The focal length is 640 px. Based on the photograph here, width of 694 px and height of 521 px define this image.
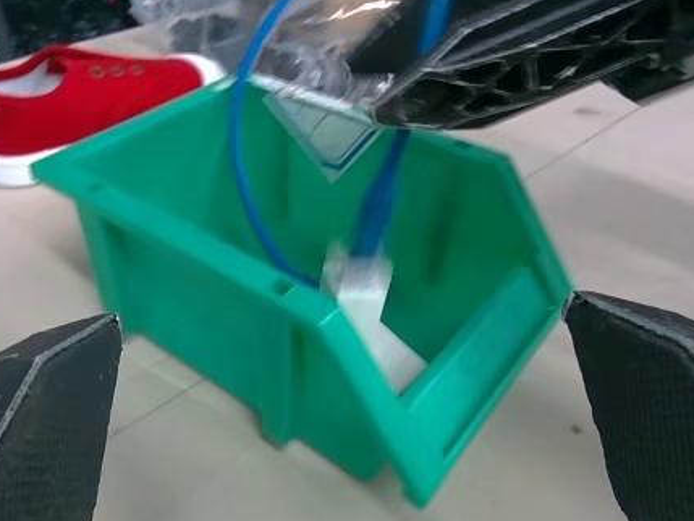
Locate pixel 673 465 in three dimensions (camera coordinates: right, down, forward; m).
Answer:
(0.038, 0.024, 0.076)

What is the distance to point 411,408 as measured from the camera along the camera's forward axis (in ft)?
0.60

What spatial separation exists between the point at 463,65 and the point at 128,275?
16.9 cm

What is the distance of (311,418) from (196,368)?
0.06m

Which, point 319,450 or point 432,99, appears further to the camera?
point 319,450

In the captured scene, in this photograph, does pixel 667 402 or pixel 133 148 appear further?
pixel 133 148

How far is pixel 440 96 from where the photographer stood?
0.15 metres

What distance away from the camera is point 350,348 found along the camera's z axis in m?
0.18

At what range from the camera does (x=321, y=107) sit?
280 mm

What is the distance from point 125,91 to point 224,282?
0.789 feet

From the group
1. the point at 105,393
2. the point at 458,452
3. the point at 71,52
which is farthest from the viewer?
the point at 71,52

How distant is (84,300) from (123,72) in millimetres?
172

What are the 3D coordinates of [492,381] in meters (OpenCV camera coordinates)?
(0.047, 0.039, 0.209)

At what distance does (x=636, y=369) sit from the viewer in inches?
3.32

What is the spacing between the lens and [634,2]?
14.4 cm

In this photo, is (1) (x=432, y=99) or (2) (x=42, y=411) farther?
(1) (x=432, y=99)

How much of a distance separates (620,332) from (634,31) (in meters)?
0.09

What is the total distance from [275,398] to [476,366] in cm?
6.8

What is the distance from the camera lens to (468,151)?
248 millimetres

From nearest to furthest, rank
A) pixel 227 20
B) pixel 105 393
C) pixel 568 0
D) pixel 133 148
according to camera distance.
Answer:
1. pixel 105 393
2. pixel 568 0
3. pixel 133 148
4. pixel 227 20

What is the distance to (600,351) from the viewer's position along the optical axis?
94 mm

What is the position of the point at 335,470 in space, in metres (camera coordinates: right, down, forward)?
(-0.004, 0.073, 0.220)

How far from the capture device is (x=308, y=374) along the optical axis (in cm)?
21.0
